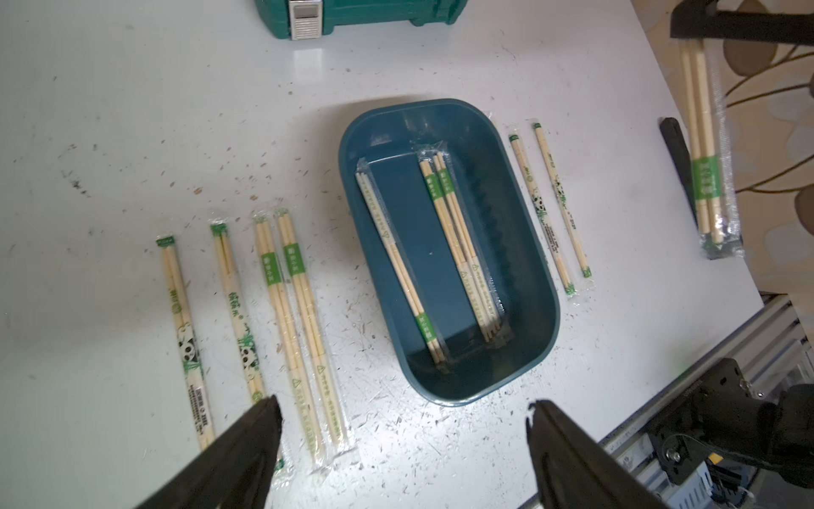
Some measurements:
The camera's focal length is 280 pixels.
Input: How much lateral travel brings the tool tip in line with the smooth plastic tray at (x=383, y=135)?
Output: Left 0.023 m.
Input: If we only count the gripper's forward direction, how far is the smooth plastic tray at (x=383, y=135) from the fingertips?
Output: 0.234 m.
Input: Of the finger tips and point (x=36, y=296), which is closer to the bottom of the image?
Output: The finger tips.
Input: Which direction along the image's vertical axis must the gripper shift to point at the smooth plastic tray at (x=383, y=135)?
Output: Up.
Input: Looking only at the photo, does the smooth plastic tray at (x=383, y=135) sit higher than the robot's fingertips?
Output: Yes.
